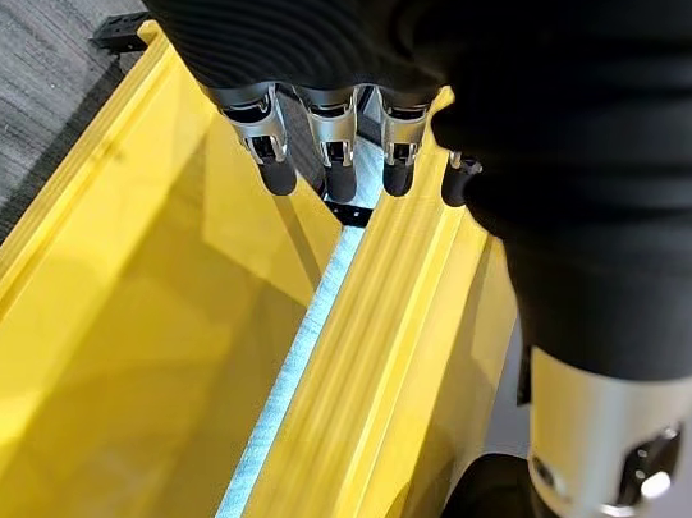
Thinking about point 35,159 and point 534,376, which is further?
point 35,159

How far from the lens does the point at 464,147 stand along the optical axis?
0.214 ft

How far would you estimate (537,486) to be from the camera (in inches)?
3.43

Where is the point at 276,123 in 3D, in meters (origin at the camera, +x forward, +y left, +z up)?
(0.143, 0.024, 0.047)

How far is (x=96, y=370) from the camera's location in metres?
0.450

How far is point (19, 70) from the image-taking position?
2.080 ft

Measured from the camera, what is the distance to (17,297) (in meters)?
0.387

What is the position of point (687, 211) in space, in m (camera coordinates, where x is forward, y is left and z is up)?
(0.048, -0.042, 0.006)

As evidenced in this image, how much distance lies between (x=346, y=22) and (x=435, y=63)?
0.021 meters

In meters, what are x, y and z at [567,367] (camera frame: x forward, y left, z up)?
(0.066, -0.038, -0.019)

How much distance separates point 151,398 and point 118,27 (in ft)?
1.960

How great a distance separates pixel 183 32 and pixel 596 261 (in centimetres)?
9.1

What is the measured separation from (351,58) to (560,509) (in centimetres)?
10.7

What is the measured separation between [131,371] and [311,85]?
0.489 metres

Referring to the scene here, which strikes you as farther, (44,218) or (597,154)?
(44,218)

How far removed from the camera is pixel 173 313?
1.709ft

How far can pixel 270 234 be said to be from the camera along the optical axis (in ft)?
2.163

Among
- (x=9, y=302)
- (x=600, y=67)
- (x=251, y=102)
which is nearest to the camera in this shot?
(x=600, y=67)

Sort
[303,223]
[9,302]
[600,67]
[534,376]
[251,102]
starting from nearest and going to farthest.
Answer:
[600,67] < [534,376] < [251,102] < [9,302] < [303,223]

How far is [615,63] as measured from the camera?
0.147 feet

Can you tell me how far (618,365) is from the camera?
61 mm

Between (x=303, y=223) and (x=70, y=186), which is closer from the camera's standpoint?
(x=70, y=186)

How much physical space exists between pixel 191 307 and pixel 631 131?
55.7cm
